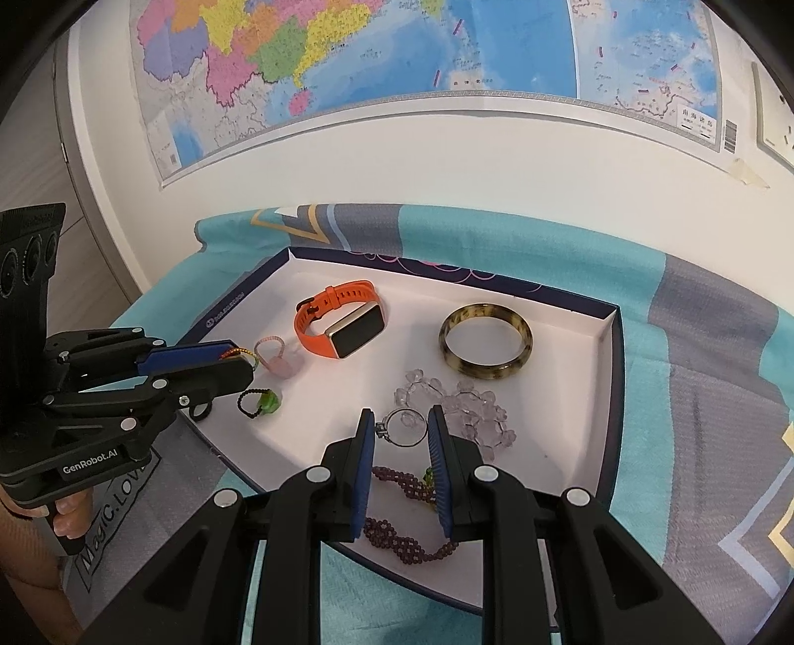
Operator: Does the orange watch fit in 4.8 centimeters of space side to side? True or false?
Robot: false
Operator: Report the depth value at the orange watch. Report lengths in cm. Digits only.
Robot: 19.7
